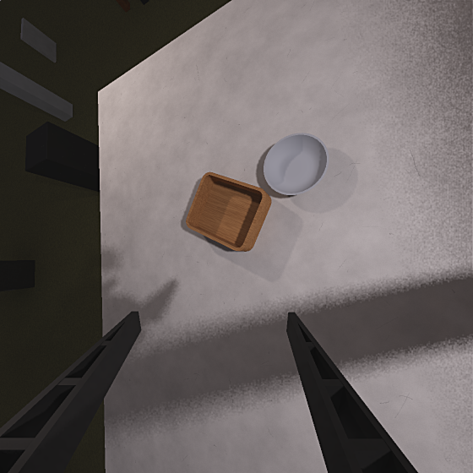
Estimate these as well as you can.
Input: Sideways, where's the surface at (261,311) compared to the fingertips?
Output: Right: 5.2 cm
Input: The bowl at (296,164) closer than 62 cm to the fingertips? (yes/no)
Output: Yes
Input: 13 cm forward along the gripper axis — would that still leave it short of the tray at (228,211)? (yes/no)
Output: Yes
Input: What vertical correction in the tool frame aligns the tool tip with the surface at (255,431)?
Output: Down: 31.7 cm
